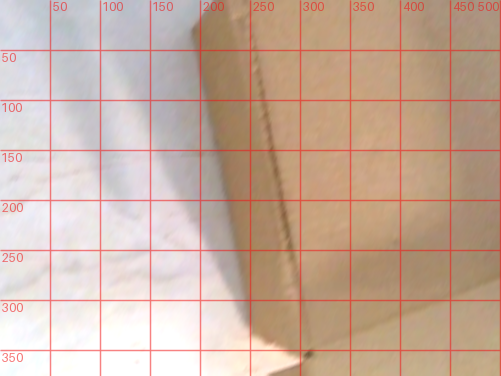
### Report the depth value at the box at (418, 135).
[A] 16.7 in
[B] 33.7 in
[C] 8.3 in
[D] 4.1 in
[C] 8.3 in

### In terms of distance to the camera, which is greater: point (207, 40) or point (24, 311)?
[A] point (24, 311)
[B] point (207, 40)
[B] point (207, 40)

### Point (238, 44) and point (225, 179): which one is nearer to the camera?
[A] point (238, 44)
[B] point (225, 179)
[A] point (238, 44)

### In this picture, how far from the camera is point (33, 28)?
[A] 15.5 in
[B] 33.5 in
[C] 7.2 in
[C] 7.2 in

